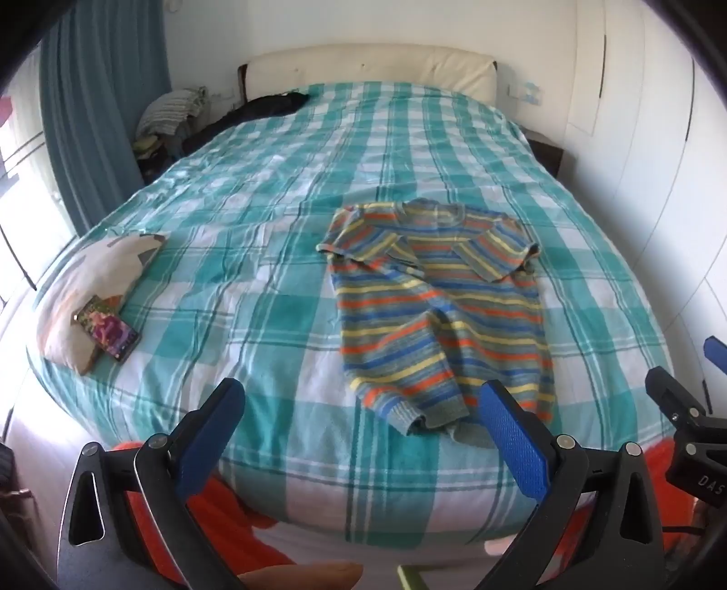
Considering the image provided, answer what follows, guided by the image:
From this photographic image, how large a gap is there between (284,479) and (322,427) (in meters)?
0.081

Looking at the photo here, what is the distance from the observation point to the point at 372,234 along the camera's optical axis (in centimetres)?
51.0

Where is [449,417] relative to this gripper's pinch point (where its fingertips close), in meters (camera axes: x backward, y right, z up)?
(-0.144, 0.097, -0.092)

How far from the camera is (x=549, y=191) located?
2.157ft

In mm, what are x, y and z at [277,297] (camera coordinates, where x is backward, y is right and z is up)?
(-423, -128, 4)

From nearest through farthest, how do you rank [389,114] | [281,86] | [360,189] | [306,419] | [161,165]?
[306,419]
[360,189]
[389,114]
[281,86]
[161,165]

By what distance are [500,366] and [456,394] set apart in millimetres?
84

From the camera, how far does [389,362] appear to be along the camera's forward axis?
335 mm

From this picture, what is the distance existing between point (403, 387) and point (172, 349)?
344mm

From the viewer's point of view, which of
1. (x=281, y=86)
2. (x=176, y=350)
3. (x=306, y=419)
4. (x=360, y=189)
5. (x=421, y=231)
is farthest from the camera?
(x=281, y=86)

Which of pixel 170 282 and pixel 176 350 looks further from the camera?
pixel 170 282

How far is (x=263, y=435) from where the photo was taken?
28.5cm

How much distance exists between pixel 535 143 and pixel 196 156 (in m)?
1.875

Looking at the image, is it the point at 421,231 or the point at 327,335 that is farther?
the point at 421,231

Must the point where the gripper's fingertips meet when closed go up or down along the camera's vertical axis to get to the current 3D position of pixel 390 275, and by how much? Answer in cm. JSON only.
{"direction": "up", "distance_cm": 7.5}

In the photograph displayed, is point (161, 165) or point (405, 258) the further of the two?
point (161, 165)

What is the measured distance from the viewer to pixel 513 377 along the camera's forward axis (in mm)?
308

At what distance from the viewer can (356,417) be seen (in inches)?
11.76

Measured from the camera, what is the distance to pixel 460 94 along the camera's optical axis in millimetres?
1224

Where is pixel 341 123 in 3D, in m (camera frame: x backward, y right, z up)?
(-1.164, -0.090, 0.864)

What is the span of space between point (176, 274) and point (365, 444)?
47.0 centimetres

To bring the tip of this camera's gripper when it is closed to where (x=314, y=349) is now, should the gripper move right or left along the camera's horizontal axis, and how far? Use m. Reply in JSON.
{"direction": "left", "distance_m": 0.059}

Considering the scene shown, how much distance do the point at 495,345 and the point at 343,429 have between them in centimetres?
22.7

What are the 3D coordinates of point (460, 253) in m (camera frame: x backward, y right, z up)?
(-0.475, 0.182, 0.086)

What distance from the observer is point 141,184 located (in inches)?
52.84

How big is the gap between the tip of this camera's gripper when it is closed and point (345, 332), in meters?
0.242

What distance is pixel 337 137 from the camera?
1.037 m
